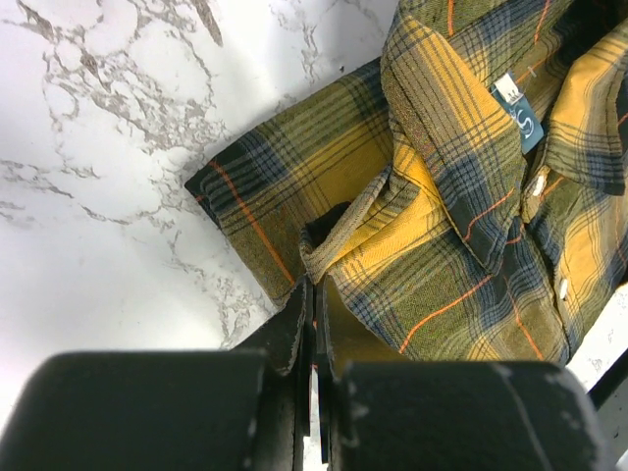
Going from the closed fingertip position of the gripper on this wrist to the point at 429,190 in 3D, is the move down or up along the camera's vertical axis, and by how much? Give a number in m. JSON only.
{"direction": "up", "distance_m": 0.037}

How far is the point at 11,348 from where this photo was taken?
14.8 cm

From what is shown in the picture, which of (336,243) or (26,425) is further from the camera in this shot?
(336,243)

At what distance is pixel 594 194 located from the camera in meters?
0.233

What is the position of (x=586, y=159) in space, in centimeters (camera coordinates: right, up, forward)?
(14.1, 4.1, 20.0)

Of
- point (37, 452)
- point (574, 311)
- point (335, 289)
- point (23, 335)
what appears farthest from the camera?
point (574, 311)

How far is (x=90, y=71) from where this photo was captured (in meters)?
0.140

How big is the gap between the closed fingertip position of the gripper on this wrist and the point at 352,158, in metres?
0.062

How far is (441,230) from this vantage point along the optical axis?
173mm

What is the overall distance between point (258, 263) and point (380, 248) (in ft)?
0.180

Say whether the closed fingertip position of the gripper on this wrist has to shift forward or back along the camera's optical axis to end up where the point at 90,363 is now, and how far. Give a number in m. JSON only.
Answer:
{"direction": "back", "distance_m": 0.116}

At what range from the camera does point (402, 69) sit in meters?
0.137

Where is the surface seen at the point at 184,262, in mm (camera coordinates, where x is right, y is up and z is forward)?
(-60, -11, 172)

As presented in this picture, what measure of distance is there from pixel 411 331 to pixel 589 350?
302mm

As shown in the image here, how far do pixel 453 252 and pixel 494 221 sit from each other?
23 mm

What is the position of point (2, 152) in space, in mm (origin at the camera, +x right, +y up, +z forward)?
(-111, 30, 133)

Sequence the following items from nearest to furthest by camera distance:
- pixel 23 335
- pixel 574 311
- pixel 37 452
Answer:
pixel 37 452
pixel 23 335
pixel 574 311

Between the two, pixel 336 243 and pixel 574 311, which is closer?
pixel 336 243

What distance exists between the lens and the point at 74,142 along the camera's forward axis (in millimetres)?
142

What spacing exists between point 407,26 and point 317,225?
8.1 cm

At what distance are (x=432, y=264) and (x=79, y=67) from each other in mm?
163

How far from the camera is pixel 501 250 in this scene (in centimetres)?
19.0

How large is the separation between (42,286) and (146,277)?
38mm

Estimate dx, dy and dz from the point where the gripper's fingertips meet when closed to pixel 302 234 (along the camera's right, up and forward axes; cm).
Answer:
(-0.5, 2.0, 0.9)

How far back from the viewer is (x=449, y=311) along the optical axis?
0.189 metres

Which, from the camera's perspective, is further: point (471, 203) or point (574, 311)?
point (574, 311)

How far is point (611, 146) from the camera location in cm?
20.0
